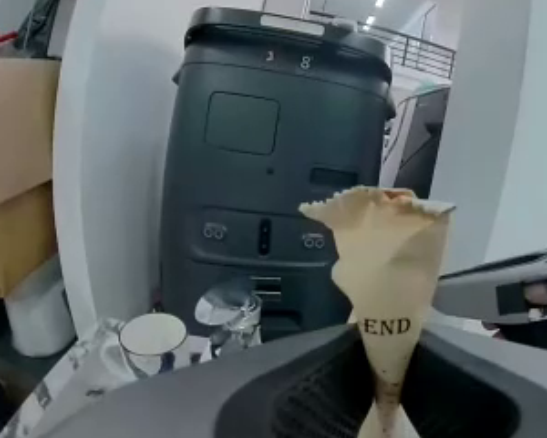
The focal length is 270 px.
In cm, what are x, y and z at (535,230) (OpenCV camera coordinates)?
(37.4, 3.0, 28.3)

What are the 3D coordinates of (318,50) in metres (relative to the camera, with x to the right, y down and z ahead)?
(0.076, -0.368, 0.540)

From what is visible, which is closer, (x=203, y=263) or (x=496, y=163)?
(x=496, y=163)

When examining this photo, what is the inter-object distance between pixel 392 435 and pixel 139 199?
2.917 ft

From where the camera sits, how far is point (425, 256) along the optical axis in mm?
72

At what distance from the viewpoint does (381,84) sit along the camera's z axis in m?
0.590

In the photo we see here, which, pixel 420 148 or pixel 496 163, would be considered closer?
pixel 496 163

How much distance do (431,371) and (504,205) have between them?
0.337 meters

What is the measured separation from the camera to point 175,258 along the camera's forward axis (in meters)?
0.727

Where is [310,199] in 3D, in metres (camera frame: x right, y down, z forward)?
(0.084, -0.044, 0.640)

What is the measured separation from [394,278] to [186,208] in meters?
0.651

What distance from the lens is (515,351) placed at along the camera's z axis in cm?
5.7

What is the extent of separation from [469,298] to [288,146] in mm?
517

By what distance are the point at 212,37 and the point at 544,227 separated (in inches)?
29.52

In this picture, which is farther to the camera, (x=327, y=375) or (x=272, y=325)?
(x=272, y=325)

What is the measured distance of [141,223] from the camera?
2.904 ft

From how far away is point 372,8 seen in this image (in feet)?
14.588

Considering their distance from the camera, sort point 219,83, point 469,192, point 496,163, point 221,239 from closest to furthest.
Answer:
point 496,163, point 469,192, point 219,83, point 221,239

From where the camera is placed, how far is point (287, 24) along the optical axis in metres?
0.481

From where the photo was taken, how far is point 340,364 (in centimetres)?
8.4

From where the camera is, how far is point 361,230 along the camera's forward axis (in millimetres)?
81

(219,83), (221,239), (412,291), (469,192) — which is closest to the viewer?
(412,291)

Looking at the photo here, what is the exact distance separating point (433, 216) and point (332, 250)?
24.27 inches
